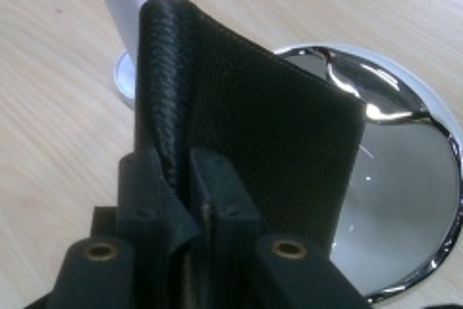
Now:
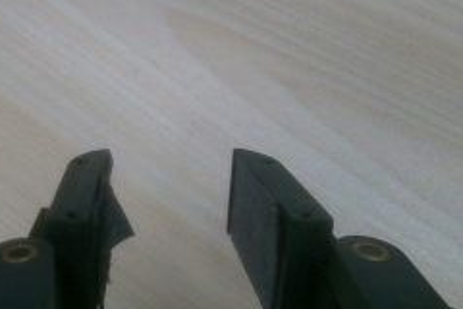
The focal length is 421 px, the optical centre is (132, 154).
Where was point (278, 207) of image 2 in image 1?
on the gripper
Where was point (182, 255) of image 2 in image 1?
out of view
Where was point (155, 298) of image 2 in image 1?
out of view
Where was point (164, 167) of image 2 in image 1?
out of view
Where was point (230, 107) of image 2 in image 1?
out of view
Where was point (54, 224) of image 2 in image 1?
on the gripper
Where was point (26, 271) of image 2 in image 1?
on the gripper
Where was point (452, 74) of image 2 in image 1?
out of view
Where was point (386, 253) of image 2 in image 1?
on the gripper
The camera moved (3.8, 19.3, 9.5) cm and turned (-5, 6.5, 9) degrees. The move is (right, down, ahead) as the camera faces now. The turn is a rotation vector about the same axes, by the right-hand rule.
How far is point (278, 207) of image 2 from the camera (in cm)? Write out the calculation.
Same point in image 1: it moves with the camera, so can't triangulate
Depth by eye ≈ 7.7 cm
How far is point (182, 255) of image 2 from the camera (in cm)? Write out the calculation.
Same point in image 1: out of view, so can't triangulate
Depth by eye ≈ 14.4 cm
